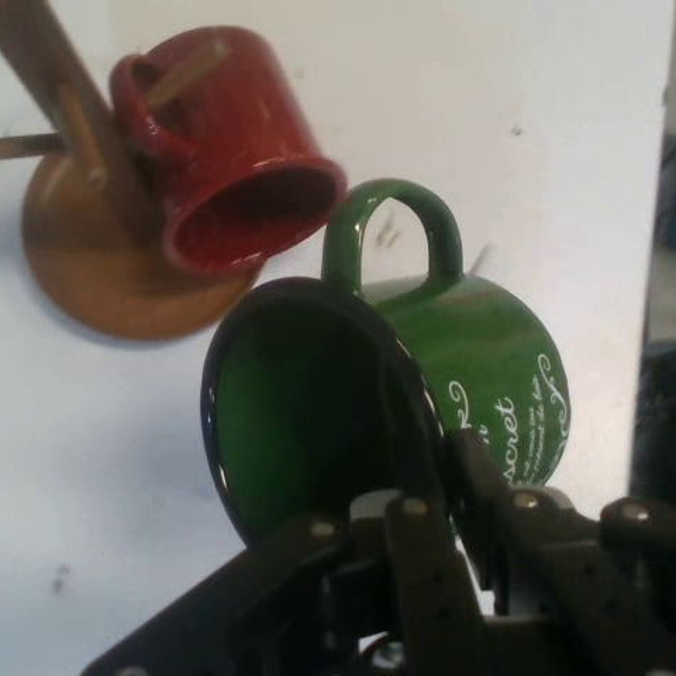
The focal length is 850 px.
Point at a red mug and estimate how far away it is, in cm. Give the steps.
Location: (264, 196)
Edges: (177, 35), (272, 253)
Apparent size = √((272 - 177)² + (253 - 35)²) = 238 px
True size ≈ 11.8 cm
Distance from the camera = focal length · true size / apparent size = 850 · 11.8 / 238 = 42.1 cm
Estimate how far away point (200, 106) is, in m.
0.39
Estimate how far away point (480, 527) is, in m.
0.15
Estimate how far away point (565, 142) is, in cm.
50.8
